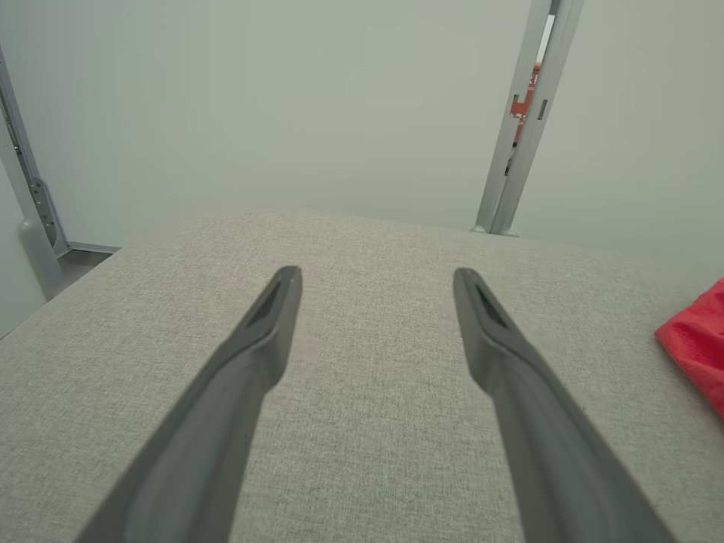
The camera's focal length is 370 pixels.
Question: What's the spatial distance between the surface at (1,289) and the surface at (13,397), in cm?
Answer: I get 52.5 centimetres.

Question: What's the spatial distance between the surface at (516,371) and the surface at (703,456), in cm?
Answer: I get 23.9 centimetres.

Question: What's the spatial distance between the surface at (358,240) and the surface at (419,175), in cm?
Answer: I get 37.5 centimetres.

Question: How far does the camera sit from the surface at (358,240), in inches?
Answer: The surface at (358,240) sits about 15.7 inches away.

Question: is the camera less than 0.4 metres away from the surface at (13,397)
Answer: Yes

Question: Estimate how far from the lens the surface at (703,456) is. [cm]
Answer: Roughly 20.9 centimetres.

